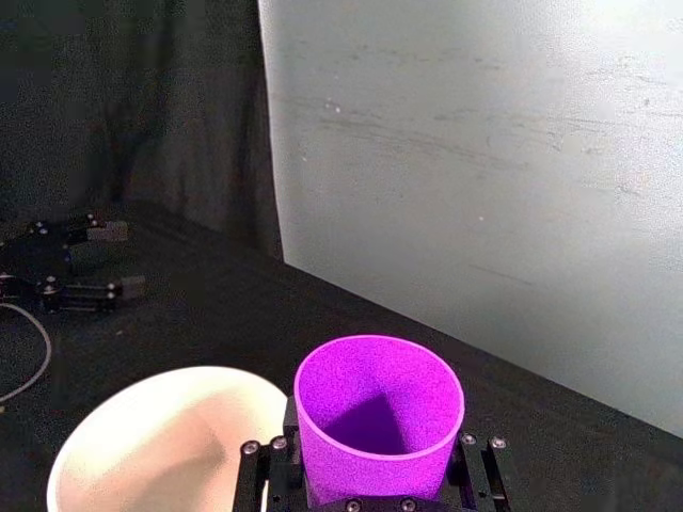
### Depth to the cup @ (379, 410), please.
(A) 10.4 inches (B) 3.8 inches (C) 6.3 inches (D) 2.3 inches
C

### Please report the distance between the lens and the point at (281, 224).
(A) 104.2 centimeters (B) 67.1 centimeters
A

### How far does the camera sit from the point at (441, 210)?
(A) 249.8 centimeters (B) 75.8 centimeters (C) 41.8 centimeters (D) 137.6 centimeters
B

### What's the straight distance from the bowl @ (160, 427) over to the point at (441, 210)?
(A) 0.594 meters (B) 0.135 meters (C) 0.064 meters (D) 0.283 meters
A

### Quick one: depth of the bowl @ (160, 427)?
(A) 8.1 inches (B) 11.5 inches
B

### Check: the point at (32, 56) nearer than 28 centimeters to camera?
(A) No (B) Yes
A

